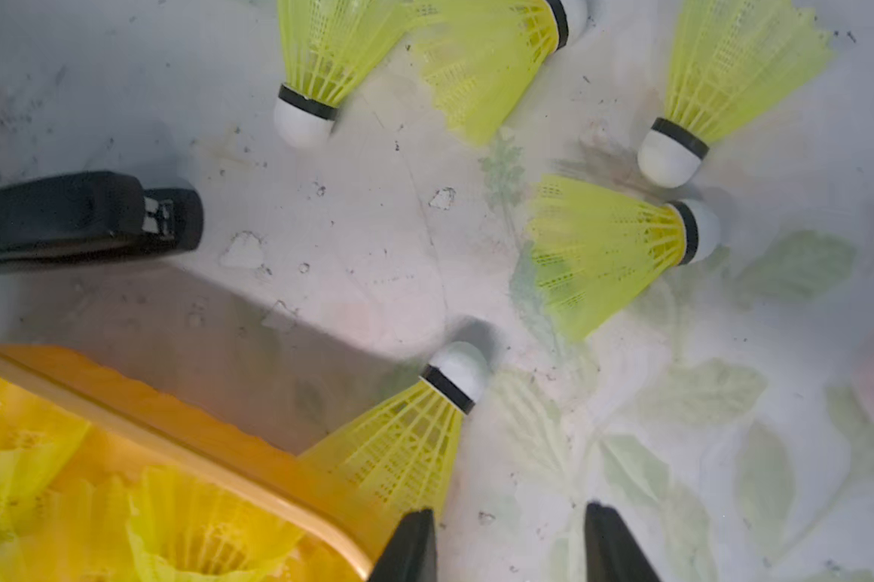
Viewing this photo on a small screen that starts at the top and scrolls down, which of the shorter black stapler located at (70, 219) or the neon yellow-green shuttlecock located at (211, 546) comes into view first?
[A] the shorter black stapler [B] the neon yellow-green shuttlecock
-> [A]
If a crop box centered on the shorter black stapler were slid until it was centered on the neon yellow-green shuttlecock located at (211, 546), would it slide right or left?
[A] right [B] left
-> [A]
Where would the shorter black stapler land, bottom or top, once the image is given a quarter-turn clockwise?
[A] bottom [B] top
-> [B]
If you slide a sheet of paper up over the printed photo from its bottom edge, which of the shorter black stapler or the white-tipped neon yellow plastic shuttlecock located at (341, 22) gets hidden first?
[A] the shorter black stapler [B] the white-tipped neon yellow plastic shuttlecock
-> [A]
